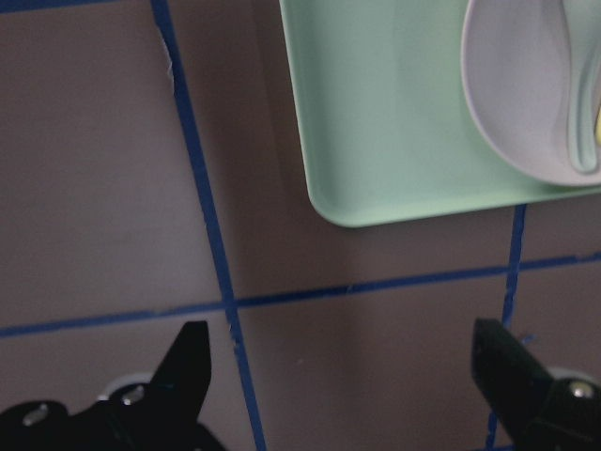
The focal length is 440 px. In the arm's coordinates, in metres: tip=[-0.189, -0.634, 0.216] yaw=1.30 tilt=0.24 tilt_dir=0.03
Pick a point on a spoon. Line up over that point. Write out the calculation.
Spoon: pixel (585, 49)
Where the gripper would land: (311, 181)
Error right in the picture ≈ 0.181 m
Error up in the picture ≈ 0.082 m
Picture right, in the arm's axes = (cos(yaw), sin(yaw)) = (cos(1.30), sin(1.30)) = (0.267, 0.964)
Picture up, in the arm's axes = (-sin(yaw), cos(yaw)) = (-0.964, 0.267)
Move = error right · picture right + error up · picture up = 0.181 · (0.267, 0.964) + 0.082 · (-0.964, 0.267) = (-0.031, 0.196) m
Goal = tip + move = (-0.189, -0.634) + (-0.031, 0.196) = (-0.220, -0.438) m
Distance to move = √((-0.031)² + 0.196²) = 0.198 m
Lined up to begin with (within 0.02 m)? 0.198 ≥ 0.02, so no
